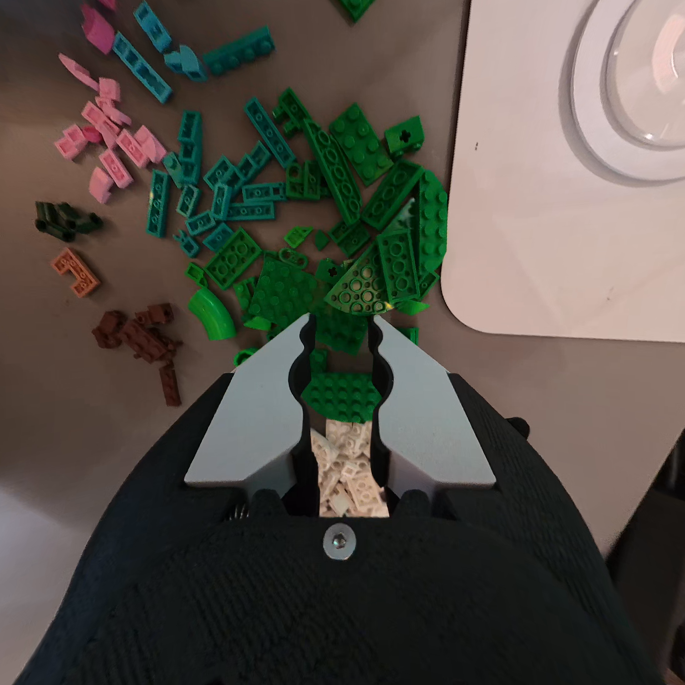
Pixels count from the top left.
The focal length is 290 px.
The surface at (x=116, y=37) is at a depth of 13.3 centimeters.
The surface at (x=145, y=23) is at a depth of 12.6 centimeters.
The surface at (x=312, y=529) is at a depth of 5.2 centimeters.
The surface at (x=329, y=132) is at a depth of 13.8 centimeters.
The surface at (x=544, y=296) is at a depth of 14.4 centimeters.
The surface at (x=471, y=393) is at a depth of 8.7 centimeters.
